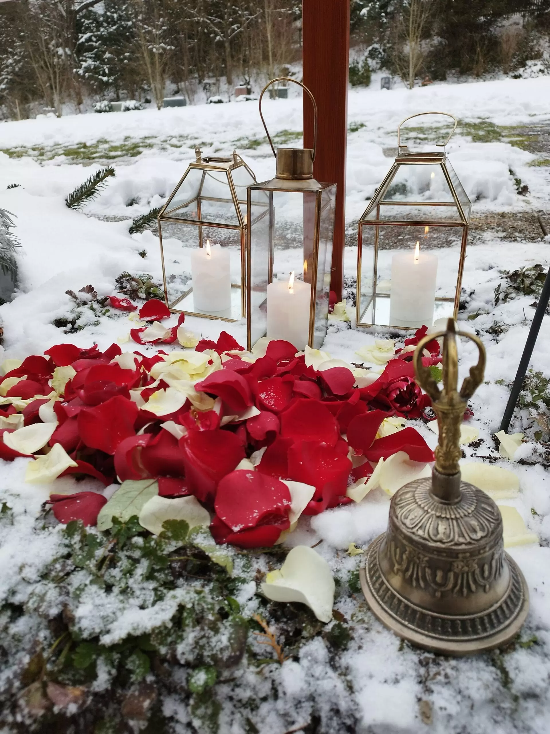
Tell me the actual length of the vajra-shaped bell handle @ <449, 395>. In inches, please.
4.1 inches.
For this image, determine the depth of the white pillar candle @ <413, 288>. In inches, please.
34.7 inches.
Which one is deeper in the image, the glass lantern @ <290, 247> or the vajra-shaped bell handle @ <449, 395>?
The glass lantern.
For this image, determine the depth of the brass bell. In inches, please.
18.9 inches.
Work out how long the glass lantern @ <290, 247> is. In inches, please.
10.5 inches.
Is the glass lantern @ <290, 247>'s width under 4 inches?
Yes.
What width must the gripper clear to close on the brass bell (inches)?
3.2 inches.
Looking at this picture, how long is the white pillar candle @ <413, 288> (inches)?
3.7 inches.
